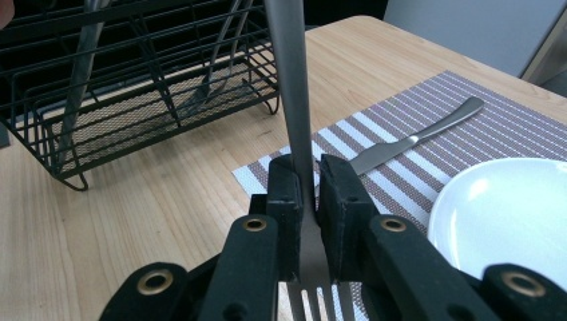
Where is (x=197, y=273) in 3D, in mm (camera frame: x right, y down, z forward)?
(-19, 26, 66)

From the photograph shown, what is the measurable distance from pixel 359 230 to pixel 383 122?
23.6 centimetres

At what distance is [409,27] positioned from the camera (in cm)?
153.6

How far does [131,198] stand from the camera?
0.236 metres

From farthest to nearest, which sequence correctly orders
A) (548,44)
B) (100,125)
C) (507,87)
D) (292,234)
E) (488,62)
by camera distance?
(488,62) → (548,44) → (507,87) → (100,125) → (292,234)

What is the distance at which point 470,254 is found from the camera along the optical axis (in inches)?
7.52

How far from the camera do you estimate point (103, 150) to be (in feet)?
0.872

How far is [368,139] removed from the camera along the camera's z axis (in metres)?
0.276

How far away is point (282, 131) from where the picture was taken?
28.8cm

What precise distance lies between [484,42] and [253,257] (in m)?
1.595

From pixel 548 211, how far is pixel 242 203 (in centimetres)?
22.8

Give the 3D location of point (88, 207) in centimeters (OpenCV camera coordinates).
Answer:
(-15.5, 3.8, 23.1)

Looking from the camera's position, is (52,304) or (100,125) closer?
(52,304)

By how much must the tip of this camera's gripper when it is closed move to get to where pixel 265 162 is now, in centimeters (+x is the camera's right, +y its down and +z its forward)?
(-2.4, -0.7, 14.7)

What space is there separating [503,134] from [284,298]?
25.8 centimetres

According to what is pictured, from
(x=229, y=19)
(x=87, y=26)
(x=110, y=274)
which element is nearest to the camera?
(x=87, y=26)

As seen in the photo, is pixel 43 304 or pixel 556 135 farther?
pixel 556 135

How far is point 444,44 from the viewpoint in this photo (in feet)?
4.649

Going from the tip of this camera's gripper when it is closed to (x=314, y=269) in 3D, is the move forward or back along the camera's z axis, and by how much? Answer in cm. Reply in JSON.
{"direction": "back", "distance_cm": 1.8}

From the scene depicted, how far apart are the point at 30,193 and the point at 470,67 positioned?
1.602ft

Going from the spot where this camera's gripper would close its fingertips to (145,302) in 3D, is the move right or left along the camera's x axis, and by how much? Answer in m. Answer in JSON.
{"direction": "left", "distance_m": 0.033}

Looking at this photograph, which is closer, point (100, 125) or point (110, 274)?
point (110, 274)

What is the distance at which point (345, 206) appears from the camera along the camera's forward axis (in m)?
0.077

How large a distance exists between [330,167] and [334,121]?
0.205 metres

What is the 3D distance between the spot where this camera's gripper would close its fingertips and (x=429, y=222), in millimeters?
126

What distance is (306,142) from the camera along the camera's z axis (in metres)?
0.086

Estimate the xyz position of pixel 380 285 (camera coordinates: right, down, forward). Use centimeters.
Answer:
(2.3, 2.9, 6.7)
